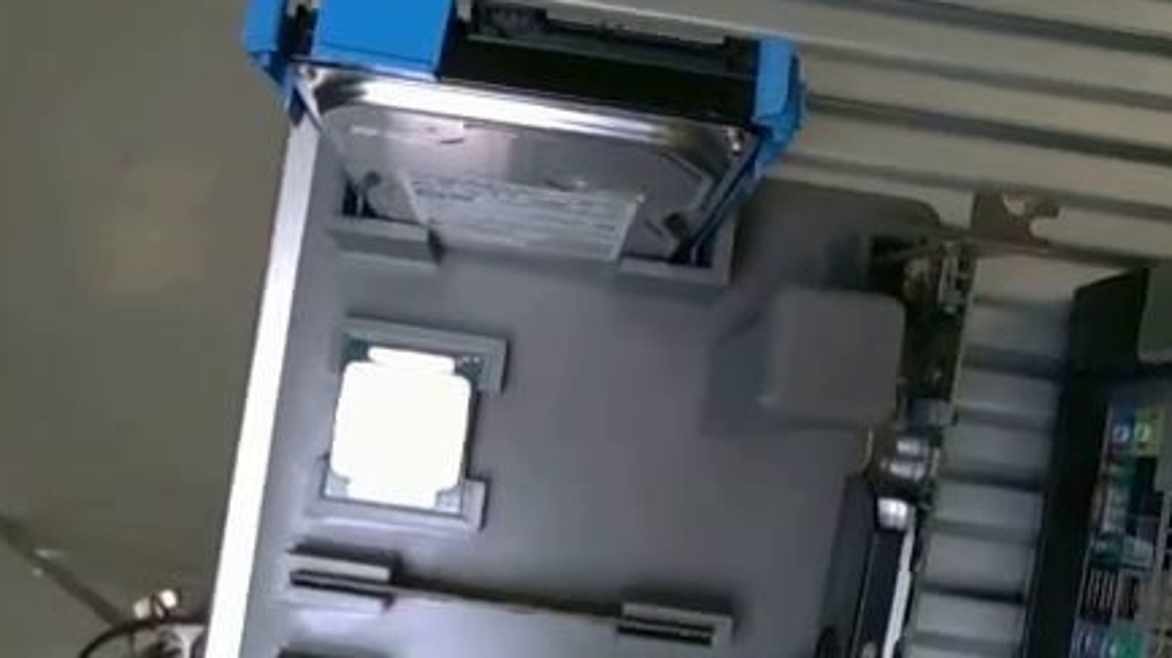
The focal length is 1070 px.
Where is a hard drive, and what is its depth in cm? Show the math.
Pixel: (504, 128)
Opposite edges: (279, 86), (762, 169)
Apparent size = sqrt((762 - 279)**2 + (169 - 86)**2) = 490 px
Physical size ~ 10.9 cm
Depth = focal length * physical size / apparent size = 1070 * 10.9 / 490 = 23.8 cm
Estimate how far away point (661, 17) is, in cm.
37.8
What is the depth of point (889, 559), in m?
0.285
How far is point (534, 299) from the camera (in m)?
0.365
